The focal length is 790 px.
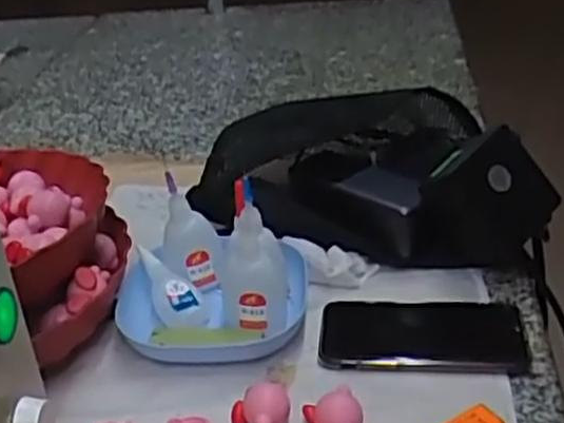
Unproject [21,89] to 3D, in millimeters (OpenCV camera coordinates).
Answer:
(-369, -173, 1108)

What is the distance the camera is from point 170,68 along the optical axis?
113.0 centimetres

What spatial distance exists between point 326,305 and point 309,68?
51.8cm

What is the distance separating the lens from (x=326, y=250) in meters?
0.63

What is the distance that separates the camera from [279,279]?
1.873 feet

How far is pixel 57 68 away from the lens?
1171 millimetres

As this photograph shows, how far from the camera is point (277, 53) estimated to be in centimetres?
112.3

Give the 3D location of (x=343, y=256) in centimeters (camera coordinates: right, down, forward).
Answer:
(4.8, 3.5, 62.1)

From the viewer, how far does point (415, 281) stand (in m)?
0.61

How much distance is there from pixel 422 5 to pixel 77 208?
0.79 m

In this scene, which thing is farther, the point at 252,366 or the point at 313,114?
the point at 313,114

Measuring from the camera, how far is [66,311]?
1.742 feet

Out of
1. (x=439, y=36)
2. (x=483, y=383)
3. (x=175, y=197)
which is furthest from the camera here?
(x=439, y=36)

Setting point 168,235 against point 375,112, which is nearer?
point 168,235

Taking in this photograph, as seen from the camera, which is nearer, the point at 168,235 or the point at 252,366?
the point at 252,366

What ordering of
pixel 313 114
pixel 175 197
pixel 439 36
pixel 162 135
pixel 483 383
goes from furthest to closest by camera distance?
pixel 439 36, pixel 162 135, pixel 313 114, pixel 175 197, pixel 483 383

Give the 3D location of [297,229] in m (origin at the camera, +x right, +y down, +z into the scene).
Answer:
(0.013, 0.014, 0.634)

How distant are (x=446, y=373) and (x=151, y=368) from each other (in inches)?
7.81

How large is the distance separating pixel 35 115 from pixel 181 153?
0.850 ft

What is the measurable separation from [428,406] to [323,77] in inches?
23.80

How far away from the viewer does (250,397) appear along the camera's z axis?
19.54 inches

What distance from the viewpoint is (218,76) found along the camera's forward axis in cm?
107.4

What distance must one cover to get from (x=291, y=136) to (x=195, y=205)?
13.9 centimetres
